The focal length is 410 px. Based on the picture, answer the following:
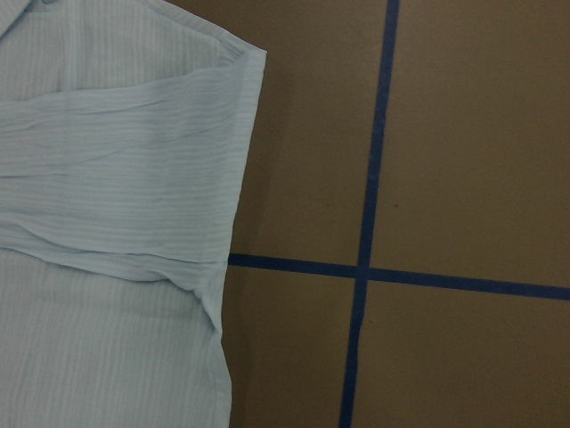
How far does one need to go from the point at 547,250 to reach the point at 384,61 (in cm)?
20.0

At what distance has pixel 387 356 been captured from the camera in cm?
32.7

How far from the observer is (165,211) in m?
0.333

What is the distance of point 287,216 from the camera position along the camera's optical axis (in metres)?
0.335

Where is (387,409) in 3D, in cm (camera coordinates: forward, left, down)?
(32.5, -8.0, 15.5)

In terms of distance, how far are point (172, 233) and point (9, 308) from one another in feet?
0.493

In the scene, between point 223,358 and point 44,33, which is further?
point 44,33

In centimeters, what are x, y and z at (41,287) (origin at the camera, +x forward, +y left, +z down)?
(33.7, 20.1, 6.1)

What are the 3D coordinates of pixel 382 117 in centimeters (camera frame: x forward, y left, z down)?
(33.6, -7.9, -7.8)

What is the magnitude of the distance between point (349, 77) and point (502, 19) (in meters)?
0.133

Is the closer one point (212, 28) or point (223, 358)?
point (223, 358)

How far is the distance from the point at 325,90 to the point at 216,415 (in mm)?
274

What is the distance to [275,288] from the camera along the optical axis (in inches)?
13.10

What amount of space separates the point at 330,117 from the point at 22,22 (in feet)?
0.900

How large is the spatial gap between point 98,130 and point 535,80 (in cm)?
35.9

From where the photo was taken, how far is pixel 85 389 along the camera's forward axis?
331 mm

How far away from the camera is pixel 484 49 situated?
13.16 inches

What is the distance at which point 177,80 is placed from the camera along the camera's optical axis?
0.341 meters

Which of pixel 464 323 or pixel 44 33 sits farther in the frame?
pixel 44 33

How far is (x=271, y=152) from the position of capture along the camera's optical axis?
33.8 cm

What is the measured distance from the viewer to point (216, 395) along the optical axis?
0.325m
